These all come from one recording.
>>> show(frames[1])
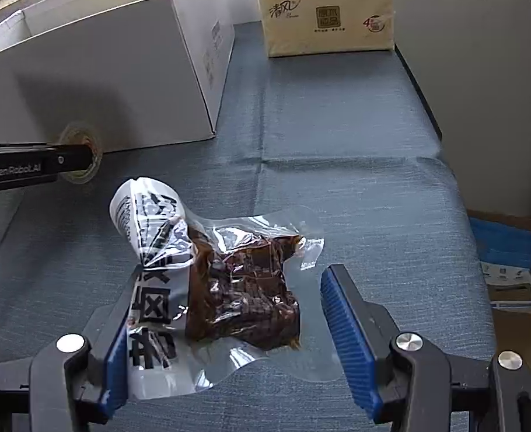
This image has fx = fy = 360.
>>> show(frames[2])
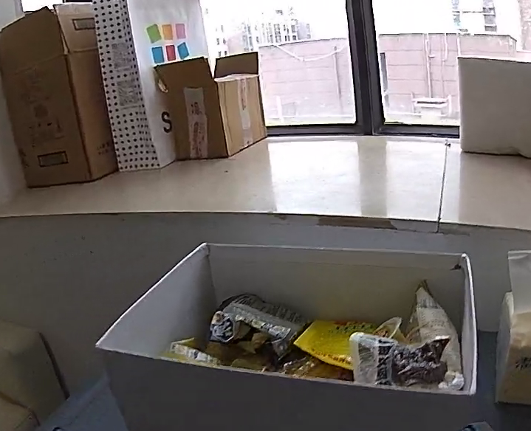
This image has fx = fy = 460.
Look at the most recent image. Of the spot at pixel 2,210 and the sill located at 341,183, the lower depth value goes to the sill located at 341,183.
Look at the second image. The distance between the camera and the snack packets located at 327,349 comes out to 15.7 in.
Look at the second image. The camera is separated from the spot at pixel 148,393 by 13.0 in.
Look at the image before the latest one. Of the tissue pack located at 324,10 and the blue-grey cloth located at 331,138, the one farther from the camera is the tissue pack.
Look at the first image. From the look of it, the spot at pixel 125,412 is 5.9 in from the camera.
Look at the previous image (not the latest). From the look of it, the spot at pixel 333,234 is 8.0 in from the camera.
